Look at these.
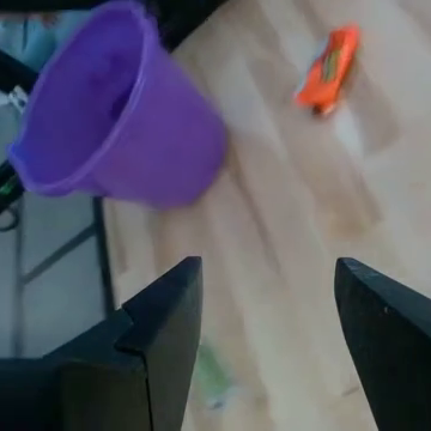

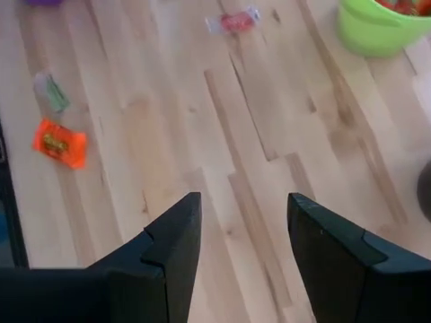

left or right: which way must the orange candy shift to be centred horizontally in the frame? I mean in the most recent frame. Right
